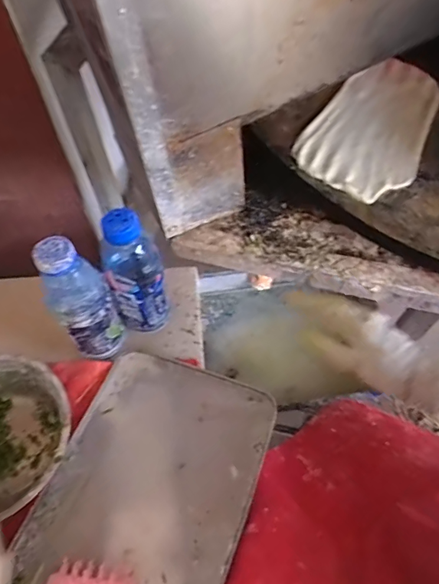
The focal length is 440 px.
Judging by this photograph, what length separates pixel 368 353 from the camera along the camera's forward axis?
0.43 meters

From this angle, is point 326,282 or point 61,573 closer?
point 61,573

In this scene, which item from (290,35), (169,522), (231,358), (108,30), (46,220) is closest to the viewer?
(108,30)

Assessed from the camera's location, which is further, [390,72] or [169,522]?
[390,72]

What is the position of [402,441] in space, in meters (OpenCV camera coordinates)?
(0.248, 0.203, 0.595)

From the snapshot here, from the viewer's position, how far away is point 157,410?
596mm

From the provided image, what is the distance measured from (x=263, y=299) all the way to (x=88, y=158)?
51.0 cm

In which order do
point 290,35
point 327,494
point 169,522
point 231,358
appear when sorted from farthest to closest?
point 231,358
point 327,494
point 169,522
point 290,35

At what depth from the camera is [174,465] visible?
1.832 ft

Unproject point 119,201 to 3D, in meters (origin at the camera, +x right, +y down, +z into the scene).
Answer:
(-0.252, -0.228, 1.134)

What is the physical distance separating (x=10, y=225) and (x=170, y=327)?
36.30 inches

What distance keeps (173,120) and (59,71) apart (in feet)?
1.81

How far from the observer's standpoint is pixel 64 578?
46.1 centimetres

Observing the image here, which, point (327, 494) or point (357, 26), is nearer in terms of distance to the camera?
point (357, 26)

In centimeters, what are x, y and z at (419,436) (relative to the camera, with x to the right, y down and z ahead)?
(27.9, 20.2, 61.0)

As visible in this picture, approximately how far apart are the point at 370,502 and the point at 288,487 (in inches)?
4.40

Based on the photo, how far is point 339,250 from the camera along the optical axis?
621 mm

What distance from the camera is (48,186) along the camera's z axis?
4.127 feet

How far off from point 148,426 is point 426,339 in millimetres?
1356

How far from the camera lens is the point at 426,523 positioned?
0.49 m

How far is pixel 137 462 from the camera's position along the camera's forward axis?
56.3cm

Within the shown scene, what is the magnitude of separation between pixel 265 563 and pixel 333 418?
0.24 m

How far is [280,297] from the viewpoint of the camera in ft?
3.40
